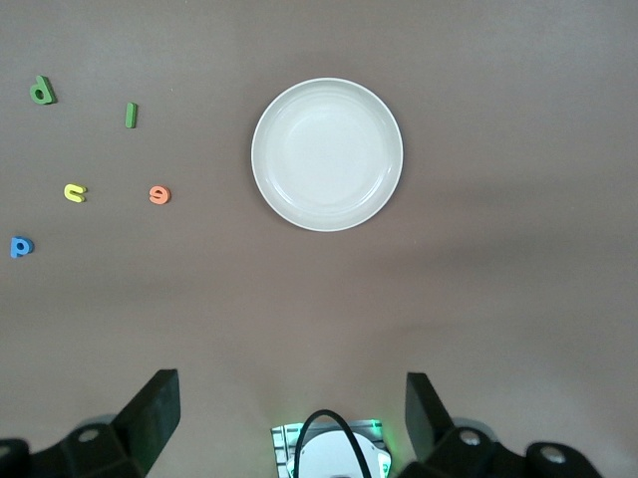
> Find the depth of the beige plate @ (327,154). Answer in inches. A rough figure will do.
20 in
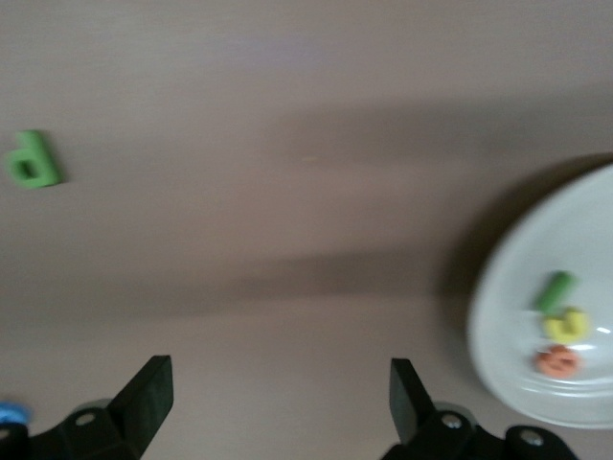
> Find the depth of the beige plate @ (518,316). Answer in inches. A rough figure will do.
10 in
